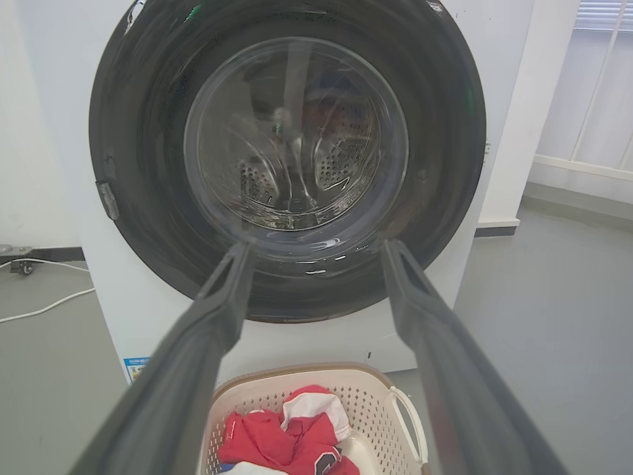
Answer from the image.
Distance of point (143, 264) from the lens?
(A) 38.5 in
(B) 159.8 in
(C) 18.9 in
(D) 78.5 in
C
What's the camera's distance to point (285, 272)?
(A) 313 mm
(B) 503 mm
B
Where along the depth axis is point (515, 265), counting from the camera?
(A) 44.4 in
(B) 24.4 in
A
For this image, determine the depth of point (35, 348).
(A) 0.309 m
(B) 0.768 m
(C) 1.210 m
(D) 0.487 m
B
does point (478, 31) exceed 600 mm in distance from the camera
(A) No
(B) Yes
A
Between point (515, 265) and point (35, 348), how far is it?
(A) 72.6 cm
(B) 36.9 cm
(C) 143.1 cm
C
